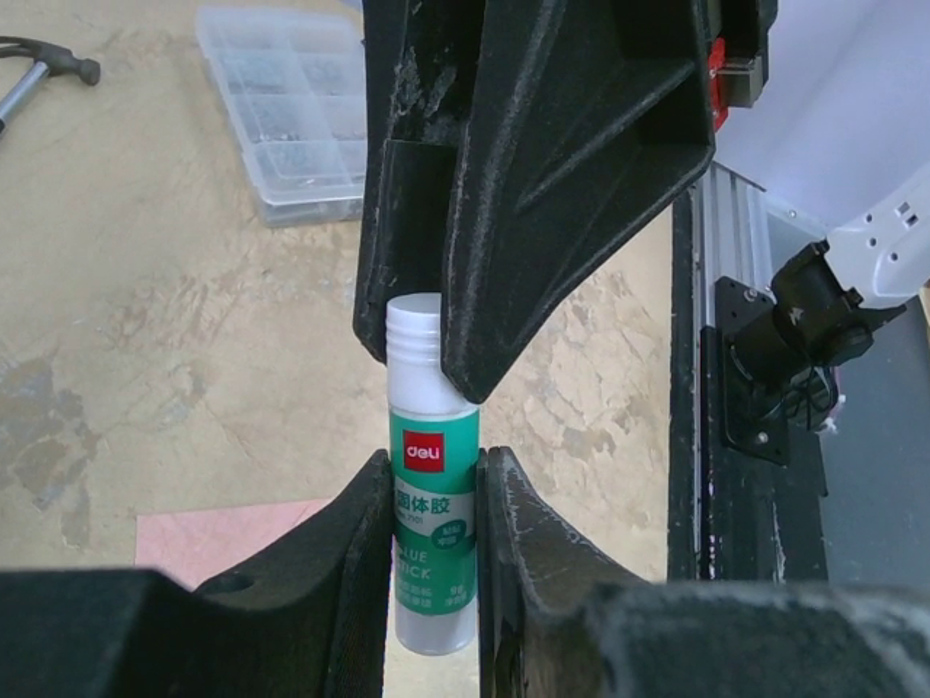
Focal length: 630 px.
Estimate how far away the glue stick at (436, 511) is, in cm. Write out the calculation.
Physical span: about 7.6 cm
Edges: (429, 293), (441, 652)
Span in pixels = sqrt((441 - 429)^2 + (652 - 293)^2) = 359 px
Depth = focal length * physical span / span in pixels = 630 * 7.6 / 359 = 13.3 cm
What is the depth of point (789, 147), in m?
0.735
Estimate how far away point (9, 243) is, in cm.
39.0
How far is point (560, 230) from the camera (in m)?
0.127
